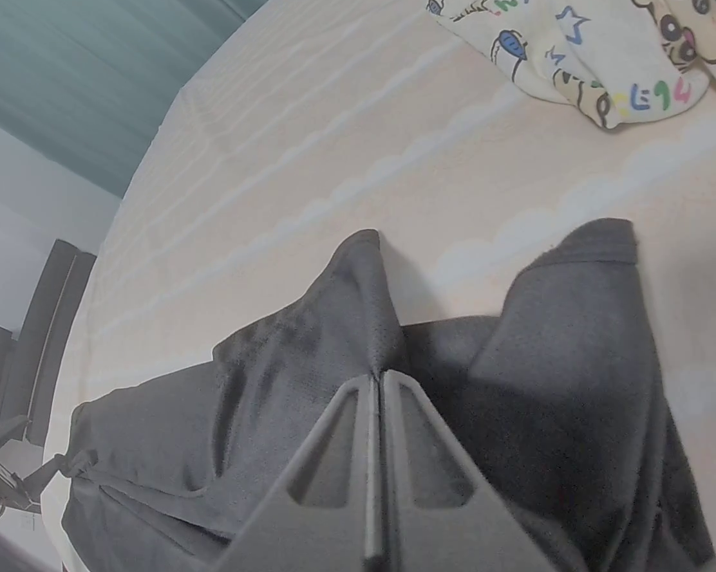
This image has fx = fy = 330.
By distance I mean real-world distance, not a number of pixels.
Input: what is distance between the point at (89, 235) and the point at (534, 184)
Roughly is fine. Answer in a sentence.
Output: Measured in 3D, the distance from the point at (89, 235) to the point at (534, 184) is 2.58 meters.
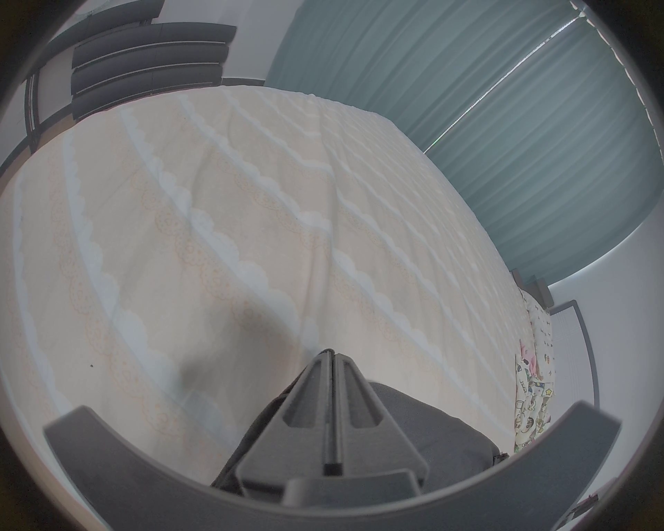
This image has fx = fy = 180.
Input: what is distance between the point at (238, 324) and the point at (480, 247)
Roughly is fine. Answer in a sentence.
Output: Measured in 3D, the distance from the point at (238, 324) to the point at (480, 247) is 0.76 meters.
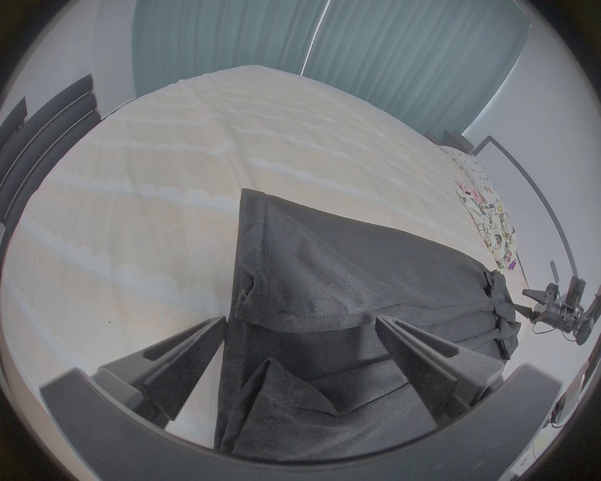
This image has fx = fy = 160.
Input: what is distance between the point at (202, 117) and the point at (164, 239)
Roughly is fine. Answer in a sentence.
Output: Measured in 3D, the distance from the point at (202, 117) to the point at (164, 239) is 0.22 meters.
